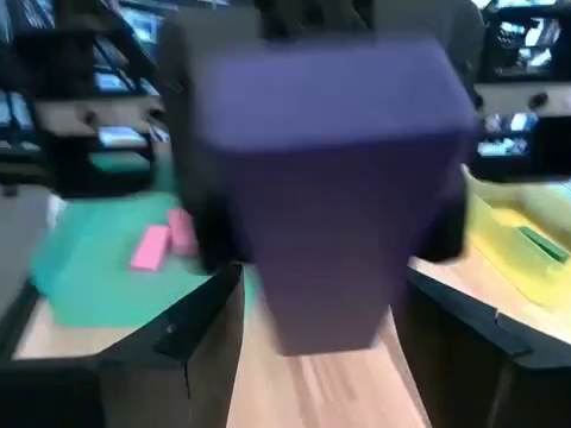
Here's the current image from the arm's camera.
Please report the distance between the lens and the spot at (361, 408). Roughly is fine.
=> The camera sees the spot at (361, 408) at a depth of 31 centimeters.
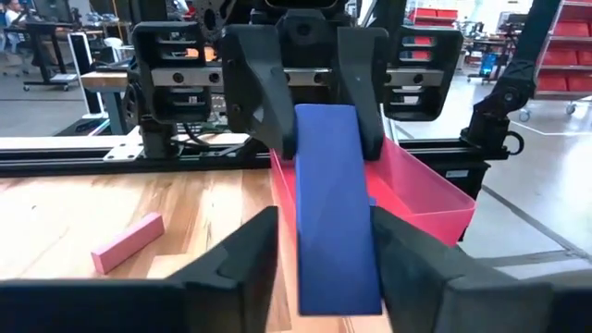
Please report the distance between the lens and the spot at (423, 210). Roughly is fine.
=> The camera sees the spot at (423, 210) at a depth of 38 centimeters.
